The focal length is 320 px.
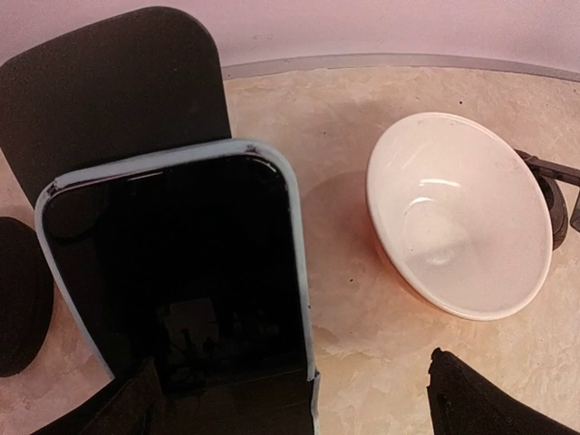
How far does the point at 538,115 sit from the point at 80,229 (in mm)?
397

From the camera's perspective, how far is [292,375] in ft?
0.353

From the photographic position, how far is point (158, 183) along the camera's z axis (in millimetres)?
72

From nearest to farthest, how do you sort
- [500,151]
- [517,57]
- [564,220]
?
1. [500,151]
2. [564,220]
3. [517,57]

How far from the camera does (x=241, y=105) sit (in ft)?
0.746

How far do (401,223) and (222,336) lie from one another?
0.389 feet

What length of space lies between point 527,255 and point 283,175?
15.4 cm

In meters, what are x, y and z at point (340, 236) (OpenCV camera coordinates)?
(0.030, 0.011, 0.191)

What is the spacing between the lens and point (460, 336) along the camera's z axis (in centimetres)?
17.0

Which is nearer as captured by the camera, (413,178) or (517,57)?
(413,178)

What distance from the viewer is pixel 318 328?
168mm

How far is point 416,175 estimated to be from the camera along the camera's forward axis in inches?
6.92

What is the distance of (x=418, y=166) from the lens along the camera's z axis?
0.174 m

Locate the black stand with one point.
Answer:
(118, 82)

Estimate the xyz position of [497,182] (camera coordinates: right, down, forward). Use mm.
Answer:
(130, -22, 171)

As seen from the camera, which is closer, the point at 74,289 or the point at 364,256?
the point at 74,289

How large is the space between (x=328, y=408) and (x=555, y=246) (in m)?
0.214

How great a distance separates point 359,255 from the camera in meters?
0.187

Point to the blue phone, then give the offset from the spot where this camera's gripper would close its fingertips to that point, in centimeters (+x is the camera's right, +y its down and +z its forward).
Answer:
(181,272), offset (-3.2, -3.6, -0.9)
